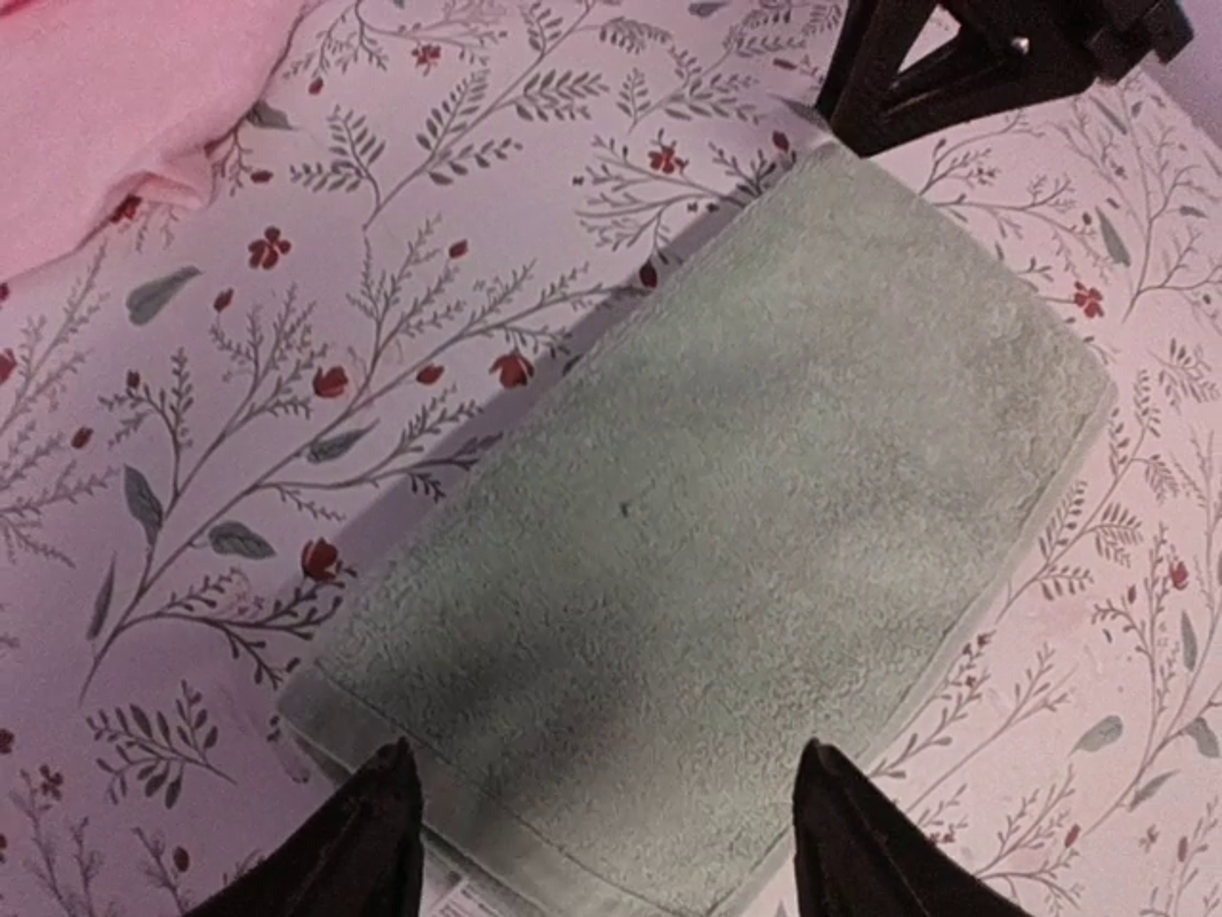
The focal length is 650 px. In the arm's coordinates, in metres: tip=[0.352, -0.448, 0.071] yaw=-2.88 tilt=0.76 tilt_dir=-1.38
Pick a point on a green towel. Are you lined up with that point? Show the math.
Green towel: pixel (745, 533)
Where the gripper would land if lowered vertically: (593, 739)
Offset right in the picture ≈ 0.038 m
Offset up in the picture ≈ 0.050 m
Picture right, in the arm's axes = (cos(yaw), sin(yaw)) = (cos(-2.88), sin(-2.88)) = (-0.966, -0.259)
Picture up, in the arm's axes = (-sin(yaw), cos(yaw)) = (0.259, -0.966)
Move = offset right × picture right + offset up × picture up = 0.038 × (-0.966, -0.259) + 0.050 × (0.259, -0.966) = (-0.024, -0.058) m
Goal = tip + move = (0.352, -0.448) + (-0.024, -0.058) = (0.328, -0.506) m
Distance to move = √((-0.024)² + (-0.058)²) = 0.063 m
Lined up (within 0.02 m)? 0.063 ≥ 0.02, so no
